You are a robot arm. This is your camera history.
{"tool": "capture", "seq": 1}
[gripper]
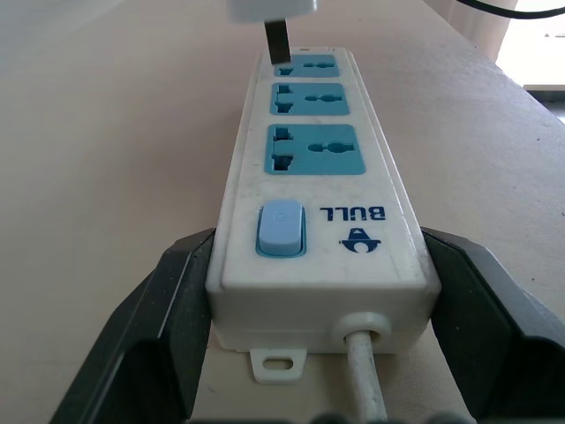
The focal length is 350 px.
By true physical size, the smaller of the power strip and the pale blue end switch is the pale blue end switch.
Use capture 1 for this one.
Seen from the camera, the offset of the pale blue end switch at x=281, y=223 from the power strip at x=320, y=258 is 1 cm left, 1 cm up and 0 cm forward.
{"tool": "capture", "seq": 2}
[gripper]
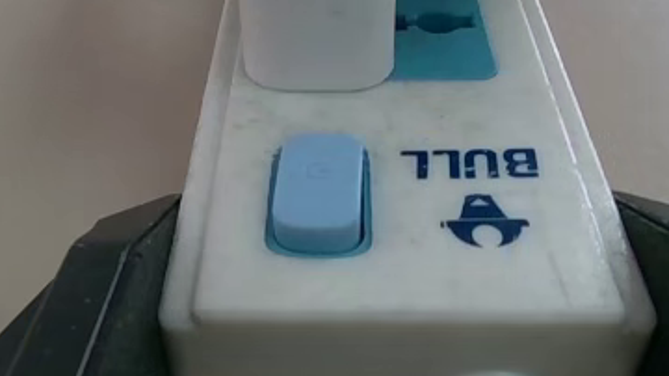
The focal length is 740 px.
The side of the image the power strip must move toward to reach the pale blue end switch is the left.
